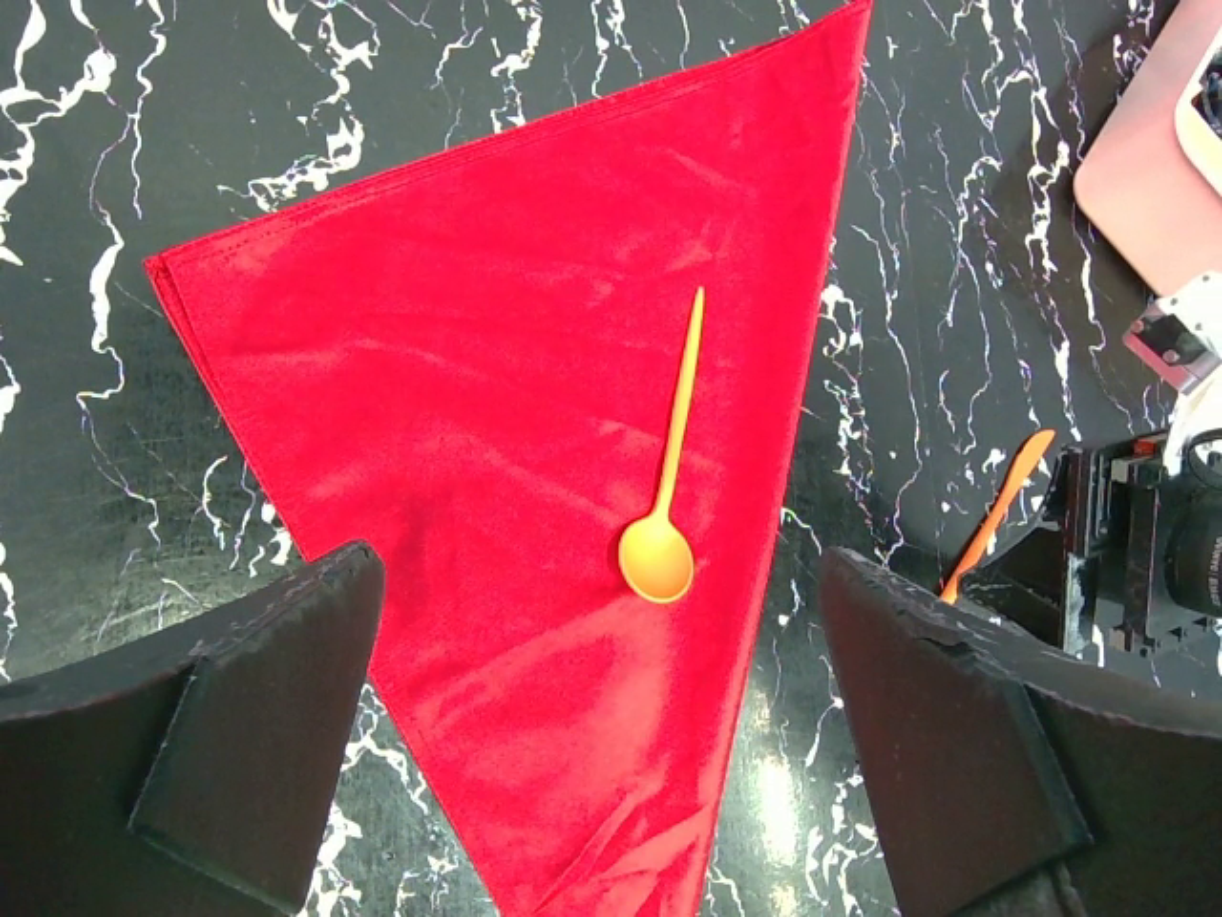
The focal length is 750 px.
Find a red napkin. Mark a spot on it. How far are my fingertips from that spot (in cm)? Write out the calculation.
Where the fingertips would meet: pixel (604, 562), depth ≈ 14.9 cm
Red napkin: pixel (434, 348), depth ≈ 36.3 cm
Ahead = object depth - fingertip depth = 36.3 - 14.9 = 21.4 cm
Right of the fingertips ≈ -8.6 cm
Down from the fingertips ≈ -7.6 cm
Straight-line distance = √(ahead² + right² + down²) = √(21.4² + (-8.6)² + (-7.6)²) = 24.3 cm
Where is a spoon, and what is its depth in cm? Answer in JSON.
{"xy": [655, 553], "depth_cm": 38.0}
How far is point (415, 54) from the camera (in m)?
0.384
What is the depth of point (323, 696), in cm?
11.6
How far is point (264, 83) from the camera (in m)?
0.355
